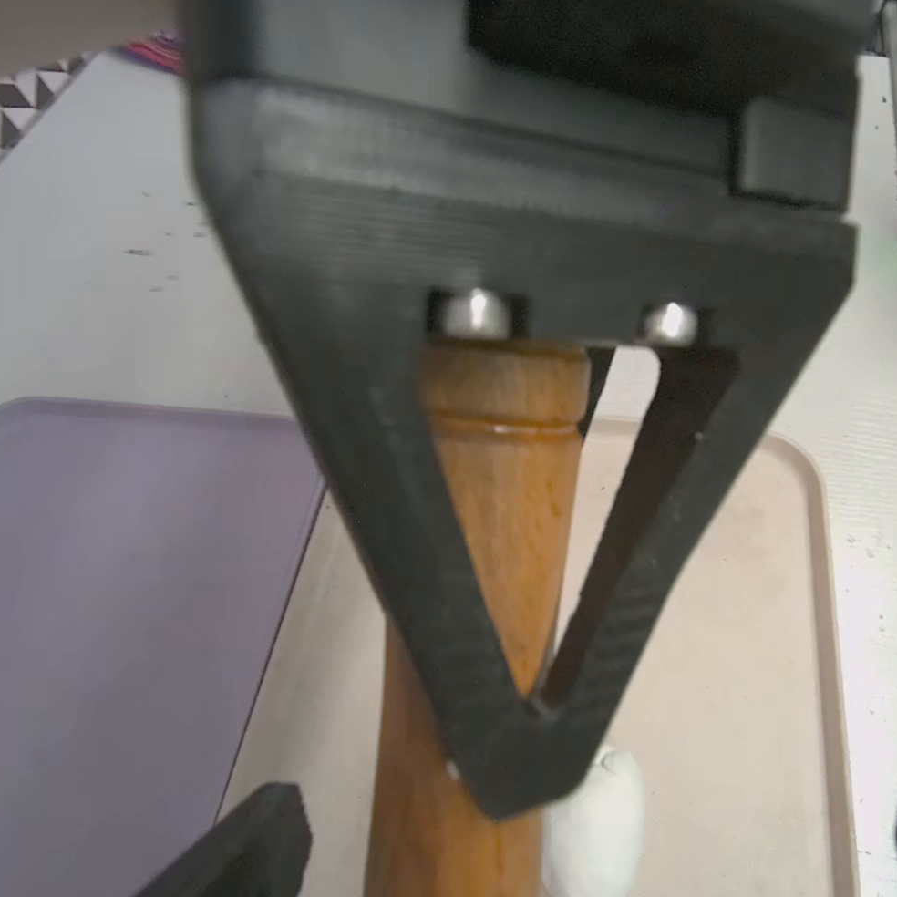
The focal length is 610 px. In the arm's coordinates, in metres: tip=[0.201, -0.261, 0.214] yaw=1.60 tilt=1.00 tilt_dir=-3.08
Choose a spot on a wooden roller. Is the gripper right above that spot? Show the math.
Wooden roller: pixel (517, 546)
Spot straight below the gripper: (533, 765)
Error right in the image ≈ 0.000 m
Error up in the image ≈ 0.024 m
Image right, in the arm's axes = (cos(yaw), sin(yaw)) = (cos(1.60), sin(1.60)) = (-0.029, 1.000)
Image up, in the arm's axes = (-sin(yaw), cos(yaw)) = (-1.000, -0.029)
Move = error right × image right + error up × image up = 0.000 × (-0.029, 1.000) + 0.024 × (-1.000, -0.029) = (-0.024, -0.001) m
Target = tip + move = (0.201, -0.261) + (-0.024, -0.001) = (0.177, -0.262) m
Length of the move = √((-0.024)² + (-0.001)²) = 0.024 m
Lined up (within 0.02 m)? 0.024 ≥ 0.02, so no
